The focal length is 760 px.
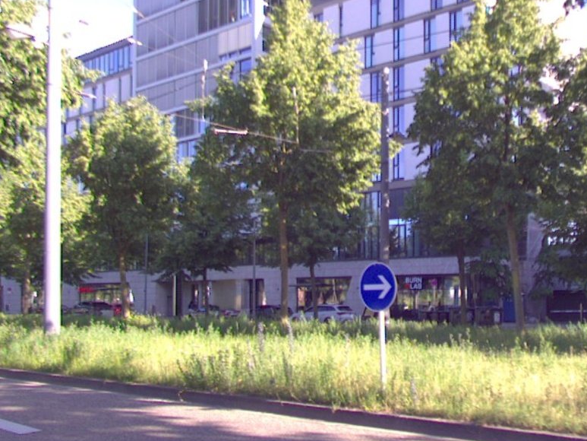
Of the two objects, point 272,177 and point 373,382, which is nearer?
point 373,382

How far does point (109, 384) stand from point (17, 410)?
1913 mm

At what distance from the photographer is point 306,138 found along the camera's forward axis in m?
25.5

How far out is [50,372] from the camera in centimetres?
1410

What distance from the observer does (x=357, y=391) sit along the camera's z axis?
30.0ft

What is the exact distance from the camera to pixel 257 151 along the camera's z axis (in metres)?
30.3

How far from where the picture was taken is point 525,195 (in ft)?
65.8

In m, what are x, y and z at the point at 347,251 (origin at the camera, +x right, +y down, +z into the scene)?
(3.23, 1.74, 44.36)

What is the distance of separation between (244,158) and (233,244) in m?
18.6

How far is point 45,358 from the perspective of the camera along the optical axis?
15.3m

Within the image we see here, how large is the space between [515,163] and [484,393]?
55.4 ft

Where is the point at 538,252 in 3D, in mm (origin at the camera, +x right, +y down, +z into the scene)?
(18469, 2259, 55232)

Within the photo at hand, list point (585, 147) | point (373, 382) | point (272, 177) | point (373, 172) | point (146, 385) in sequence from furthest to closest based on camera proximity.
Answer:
1. point (272, 177)
2. point (373, 172)
3. point (585, 147)
4. point (146, 385)
5. point (373, 382)

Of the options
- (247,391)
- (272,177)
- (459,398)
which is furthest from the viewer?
(272,177)

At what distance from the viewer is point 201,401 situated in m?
10.5

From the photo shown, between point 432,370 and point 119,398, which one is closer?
point 432,370

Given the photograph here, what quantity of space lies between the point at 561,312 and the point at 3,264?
49616mm

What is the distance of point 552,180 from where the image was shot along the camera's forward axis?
19637mm

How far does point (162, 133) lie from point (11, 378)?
21.9m

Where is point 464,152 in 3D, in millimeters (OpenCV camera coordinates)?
(5053, -1952, 22092)

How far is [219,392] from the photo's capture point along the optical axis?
10550 mm

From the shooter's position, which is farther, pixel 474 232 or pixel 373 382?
pixel 474 232

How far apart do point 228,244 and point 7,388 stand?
114 ft
